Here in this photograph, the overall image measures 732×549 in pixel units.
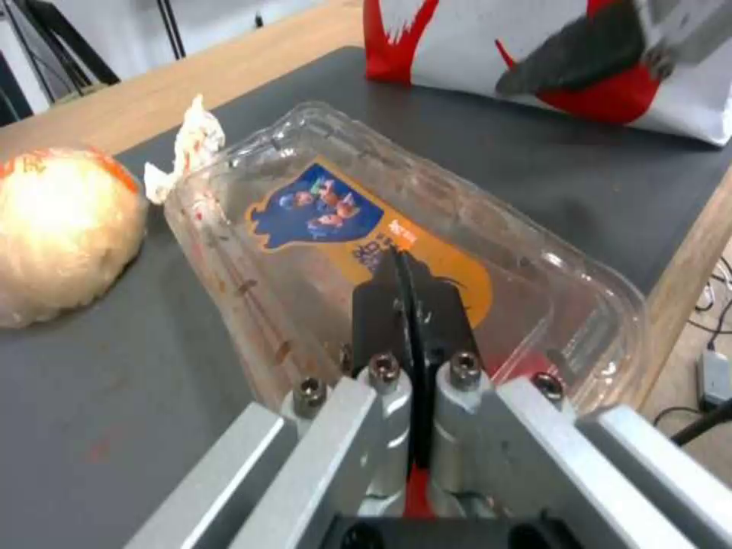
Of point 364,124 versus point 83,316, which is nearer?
point 83,316

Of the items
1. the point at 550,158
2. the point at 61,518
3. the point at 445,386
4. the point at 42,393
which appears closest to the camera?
the point at 445,386

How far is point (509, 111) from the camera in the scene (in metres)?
0.28

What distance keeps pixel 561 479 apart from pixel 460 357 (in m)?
0.03

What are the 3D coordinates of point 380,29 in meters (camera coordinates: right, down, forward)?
(0.014, -0.166, 0.330)

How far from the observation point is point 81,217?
0.19 metres

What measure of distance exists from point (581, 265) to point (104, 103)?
0.54 metres

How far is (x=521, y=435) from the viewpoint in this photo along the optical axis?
0.08m

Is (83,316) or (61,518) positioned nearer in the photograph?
(61,518)

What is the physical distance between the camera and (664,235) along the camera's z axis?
17.5cm

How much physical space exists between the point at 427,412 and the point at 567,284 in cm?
11.3

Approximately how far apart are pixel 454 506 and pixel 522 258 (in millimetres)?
119

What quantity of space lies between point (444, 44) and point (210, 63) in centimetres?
36.1

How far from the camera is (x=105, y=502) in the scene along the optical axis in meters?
0.13

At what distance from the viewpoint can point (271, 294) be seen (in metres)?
0.19

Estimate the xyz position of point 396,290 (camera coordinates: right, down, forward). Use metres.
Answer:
(0.010, 0.004, 0.123)

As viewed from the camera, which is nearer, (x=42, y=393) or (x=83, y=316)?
(x=42, y=393)

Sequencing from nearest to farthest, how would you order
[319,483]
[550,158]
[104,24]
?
[319,483] → [550,158] → [104,24]

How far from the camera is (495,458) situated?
3.39 inches

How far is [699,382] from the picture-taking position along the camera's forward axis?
88.7 cm

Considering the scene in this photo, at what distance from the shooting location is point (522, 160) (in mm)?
234

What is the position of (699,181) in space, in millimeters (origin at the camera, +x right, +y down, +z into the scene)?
(181, -39, 198)

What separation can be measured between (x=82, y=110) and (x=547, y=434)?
1.888ft
